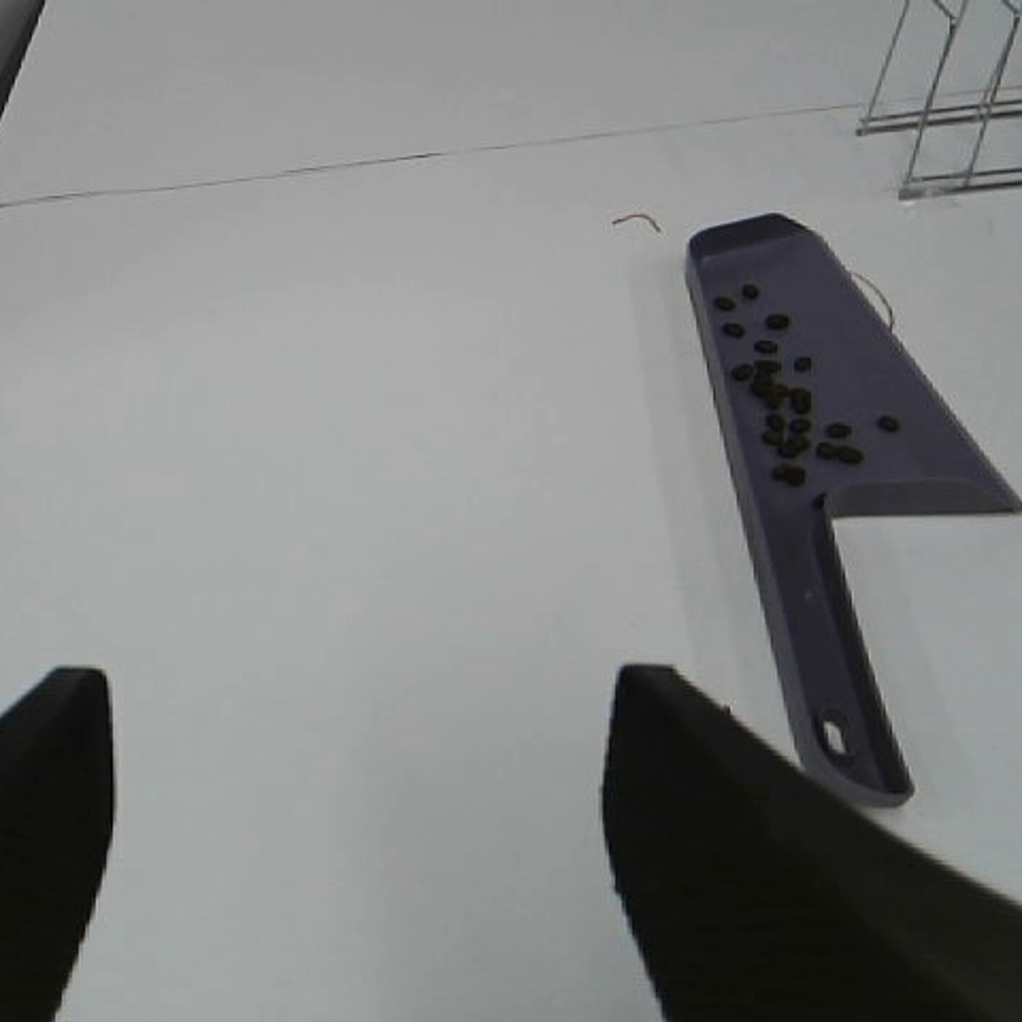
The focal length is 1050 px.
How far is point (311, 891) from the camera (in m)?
0.363
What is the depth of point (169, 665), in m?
0.431
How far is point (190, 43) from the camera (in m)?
0.794
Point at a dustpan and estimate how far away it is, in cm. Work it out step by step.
Pixel: (874, 437)
Edge pixels: (746, 530), (997, 472)
Apparent span = √((997 − 746)² + (530 − 472)²) = 258 px
Real span ≈ 11.3 cm
Distance = focal length × real span / apparent span = 1050 × 11.3 / 258 = 46.0 cm
